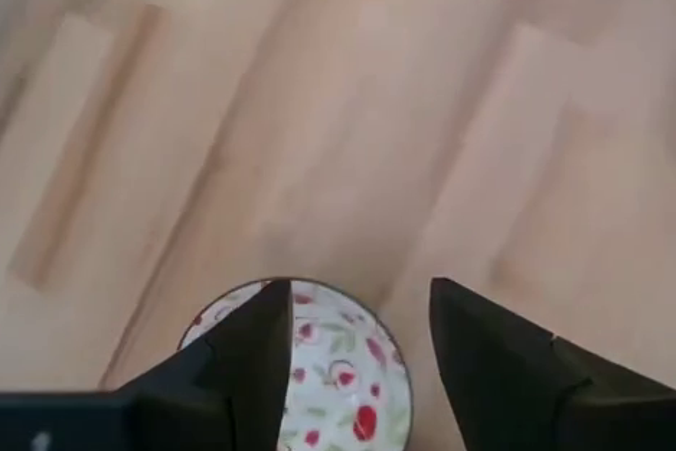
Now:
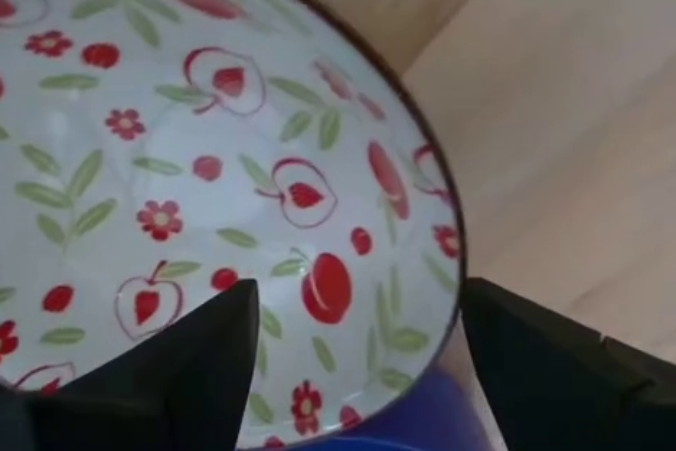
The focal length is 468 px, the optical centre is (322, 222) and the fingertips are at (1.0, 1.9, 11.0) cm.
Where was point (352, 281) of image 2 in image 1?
[376, 414]
